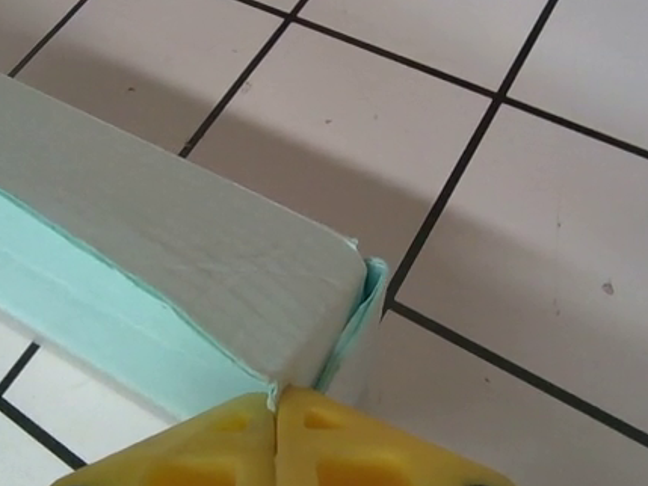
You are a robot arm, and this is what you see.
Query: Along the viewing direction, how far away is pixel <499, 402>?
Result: The camera is 7.8in from pixel <499, 402>.
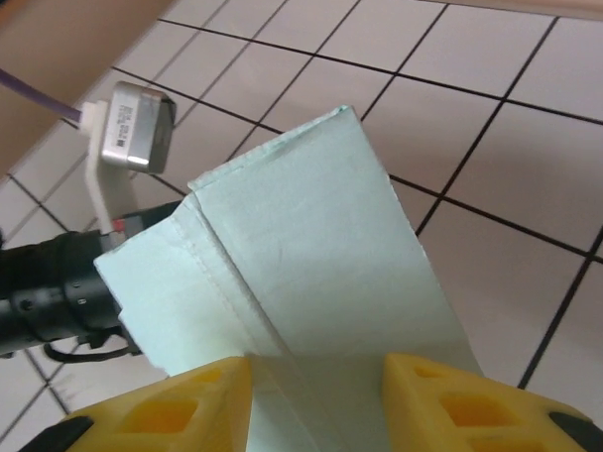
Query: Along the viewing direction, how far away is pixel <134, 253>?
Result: The camera is 3.7in from pixel <134, 253>.
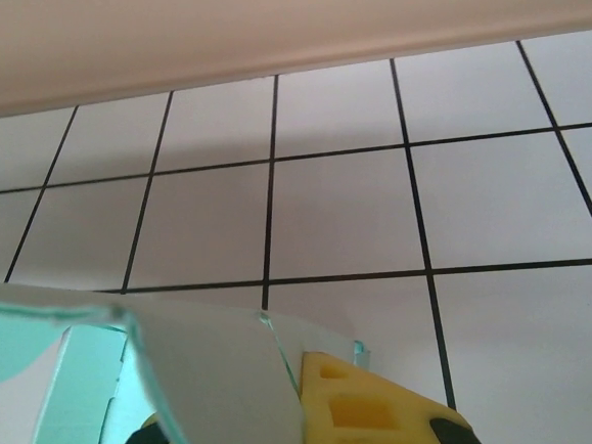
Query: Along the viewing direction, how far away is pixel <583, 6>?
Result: The camera is 13.0in from pixel <583, 6>.
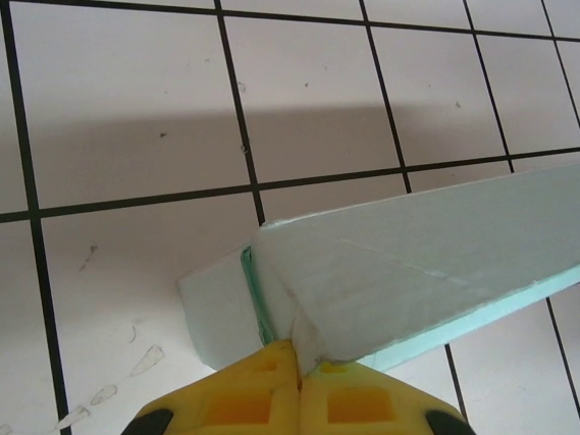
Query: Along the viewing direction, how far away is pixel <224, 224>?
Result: The camera is 7.9in from pixel <224, 224>.
